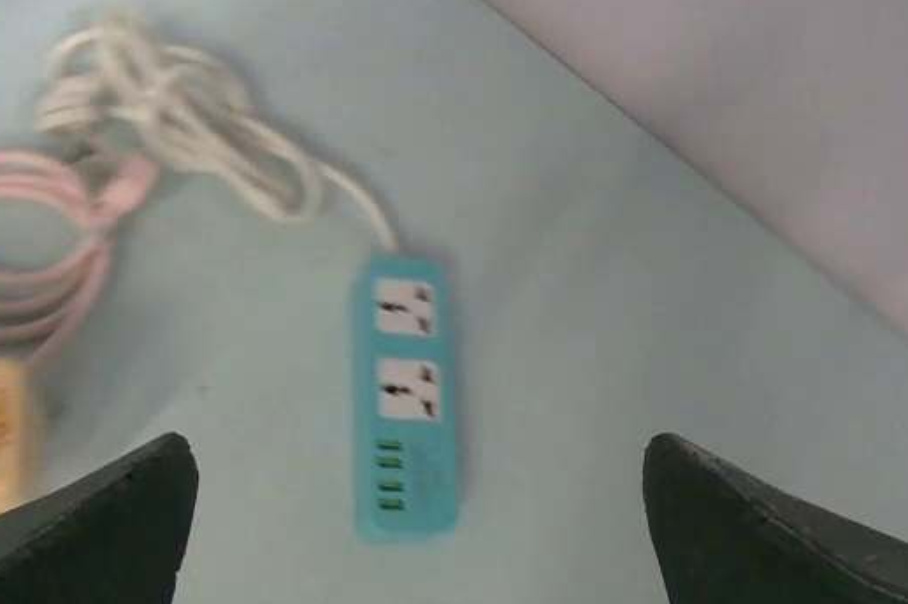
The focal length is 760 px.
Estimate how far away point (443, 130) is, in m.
0.529
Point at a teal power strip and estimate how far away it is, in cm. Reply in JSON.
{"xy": [399, 301], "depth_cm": 43.3}
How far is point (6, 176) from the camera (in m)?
0.415
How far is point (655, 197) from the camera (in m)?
0.568
